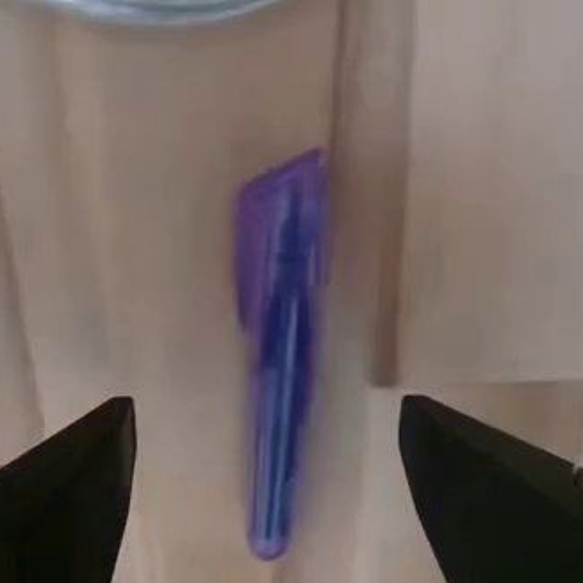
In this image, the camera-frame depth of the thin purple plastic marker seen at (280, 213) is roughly 0.10 metres.
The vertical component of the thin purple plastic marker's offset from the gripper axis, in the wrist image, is 0.04 metres up.
